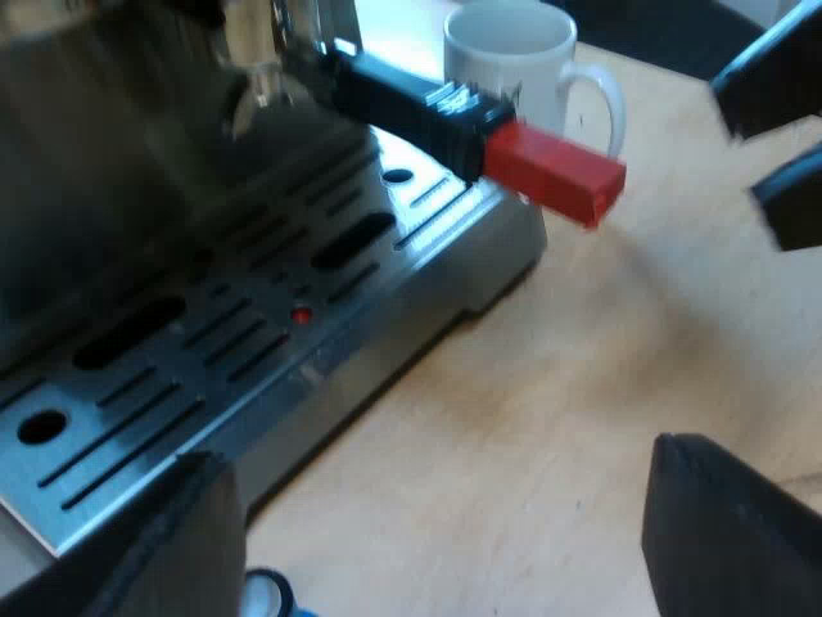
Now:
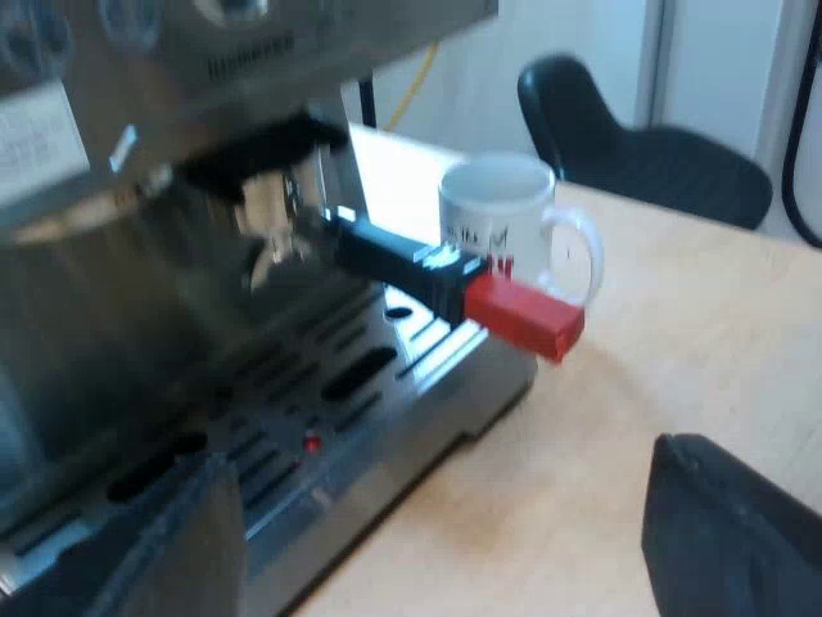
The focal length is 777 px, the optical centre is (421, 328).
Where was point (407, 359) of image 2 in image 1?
[407, 227]
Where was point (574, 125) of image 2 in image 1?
out of view
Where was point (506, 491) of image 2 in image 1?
[509, 372]
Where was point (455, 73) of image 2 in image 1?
out of view
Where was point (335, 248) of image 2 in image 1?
[332, 89]
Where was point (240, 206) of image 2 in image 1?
[220, 30]
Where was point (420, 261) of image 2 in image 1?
[434, 105]
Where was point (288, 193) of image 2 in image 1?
[276, 18]
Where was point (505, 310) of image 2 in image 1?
[533, 165]
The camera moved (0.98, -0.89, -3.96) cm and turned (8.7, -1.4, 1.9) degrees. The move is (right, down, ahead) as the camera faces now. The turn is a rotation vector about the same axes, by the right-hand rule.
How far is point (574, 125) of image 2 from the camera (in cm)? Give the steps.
Same point in image 1: out of view, so can't triangulate
Depth by eye ≈ 117.5 cm
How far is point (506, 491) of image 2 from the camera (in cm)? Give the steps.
Same point in image 1: (509, 372)
Lens distortion: small
Without the rotation = (509, 372) rotated by (-8.7, 1.4, -1.9) degrees = (534, 489)
Shift in x = 534 - 506 = 28 px
Pixels from centre = 534 - 421 = 113 px
Depth = (focal length * move right - pixels from centre * move ahead) / shift = (777 * 0.98 - 113 * (-3.96)) / 28 = (761.46 - (-447.48)) / 28 = 1208.94 / 28 = 43.2 cm
